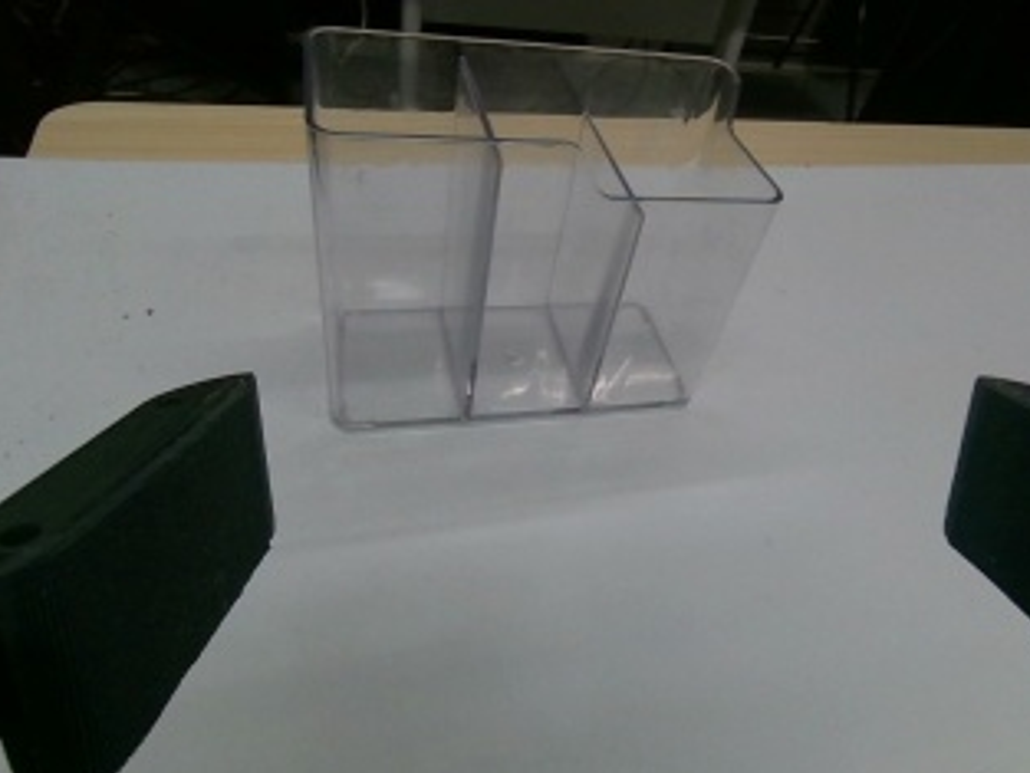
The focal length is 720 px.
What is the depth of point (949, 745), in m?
0.192
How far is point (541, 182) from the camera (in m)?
0.182
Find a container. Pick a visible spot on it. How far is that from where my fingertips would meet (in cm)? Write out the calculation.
Where the fingertips would meet: pixel (623, 442), depth ≈ 11.4 cm
Container: pixel (544, 199), depth ≈ 18.6 cm
Ahead = object depth - fingertip depth = 18.6 - 11.4 = 7.2 cm
Right of the fingertips ≈ -1.4 cm
Down from the fingertips ≈ -5.9 cm
Straight-line distance = √(ahead² + right² + down²) = √(7.2² + (-1.4)² + (-5.9)²) = 9.4 cm
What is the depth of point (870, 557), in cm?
23.0
